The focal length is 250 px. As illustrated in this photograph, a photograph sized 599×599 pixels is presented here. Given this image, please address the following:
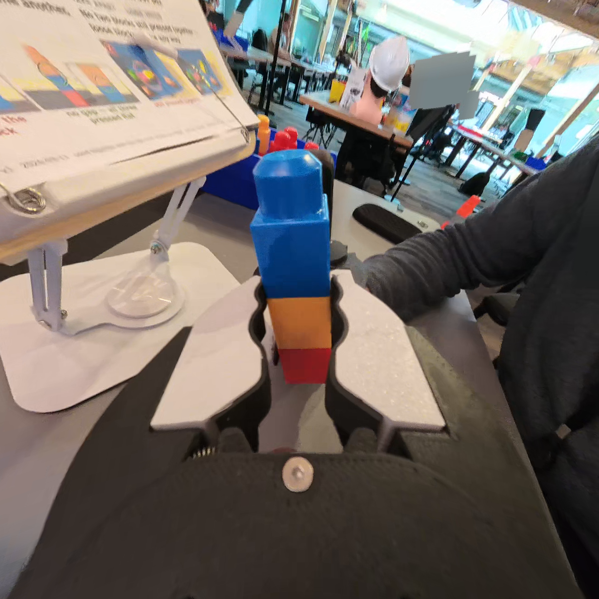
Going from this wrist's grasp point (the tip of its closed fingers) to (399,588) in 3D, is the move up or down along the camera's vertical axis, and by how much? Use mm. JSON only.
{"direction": "down", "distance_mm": 53}

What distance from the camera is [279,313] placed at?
12.7 centimetres

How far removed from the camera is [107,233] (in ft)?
1.14

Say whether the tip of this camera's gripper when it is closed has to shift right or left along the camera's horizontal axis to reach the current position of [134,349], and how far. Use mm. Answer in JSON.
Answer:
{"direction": "left", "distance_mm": 161}

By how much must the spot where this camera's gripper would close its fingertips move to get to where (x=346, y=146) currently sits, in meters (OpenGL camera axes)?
(0.322, 1.029, -1.568)

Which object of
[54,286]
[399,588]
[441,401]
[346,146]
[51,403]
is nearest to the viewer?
[399,588]

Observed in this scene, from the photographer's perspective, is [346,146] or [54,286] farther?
[346,146]

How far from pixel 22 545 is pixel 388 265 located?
0.42 m

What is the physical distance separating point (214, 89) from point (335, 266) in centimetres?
20.1

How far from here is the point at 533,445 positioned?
302 mm

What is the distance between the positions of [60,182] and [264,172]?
0.09 m

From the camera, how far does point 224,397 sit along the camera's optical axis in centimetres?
6.7

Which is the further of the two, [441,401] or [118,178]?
[118,178]

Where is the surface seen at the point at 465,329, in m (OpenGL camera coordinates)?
(0.286, -0.051, -0.434)

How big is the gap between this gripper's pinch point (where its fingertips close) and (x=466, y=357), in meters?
0.36

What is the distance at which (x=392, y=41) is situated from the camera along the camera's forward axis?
1309 mm

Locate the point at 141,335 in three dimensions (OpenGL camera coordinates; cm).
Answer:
(-16.2, -3.7, -25.8)

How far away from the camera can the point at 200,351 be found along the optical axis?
81 millimetres

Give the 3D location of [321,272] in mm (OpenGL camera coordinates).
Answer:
(9, 12, -109)

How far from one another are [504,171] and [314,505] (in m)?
6.14

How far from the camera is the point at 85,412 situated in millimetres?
203

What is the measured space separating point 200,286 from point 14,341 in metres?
0.17

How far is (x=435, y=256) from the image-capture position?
0.40 m

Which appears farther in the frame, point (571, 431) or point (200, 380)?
point (571, 431)

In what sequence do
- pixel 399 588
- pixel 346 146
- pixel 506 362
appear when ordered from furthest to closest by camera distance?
pixel 346 146 → pixel 506 362 → pixel 399 588

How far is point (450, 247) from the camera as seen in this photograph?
40.7 cm

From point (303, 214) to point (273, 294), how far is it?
0.04 m
